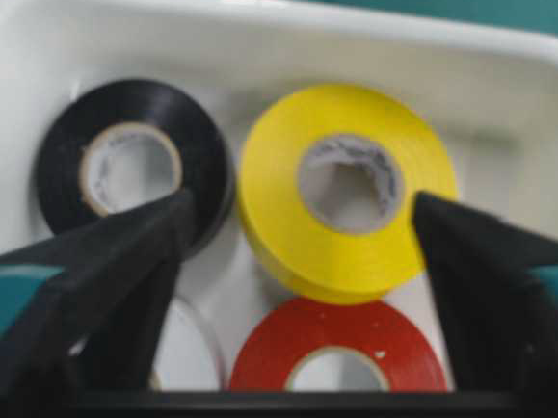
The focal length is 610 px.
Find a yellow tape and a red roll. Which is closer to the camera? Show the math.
Yellow tape: pixel (328, 264), depth ≈ 18.4 cm
Red roll: pixel (303, 326), depth ≈ 20.5 cm
Compare the depths: 18.4 < 20.5
Answer: yellow tape
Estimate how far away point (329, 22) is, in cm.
18.4
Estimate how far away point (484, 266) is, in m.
0.110
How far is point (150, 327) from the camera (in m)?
0.135
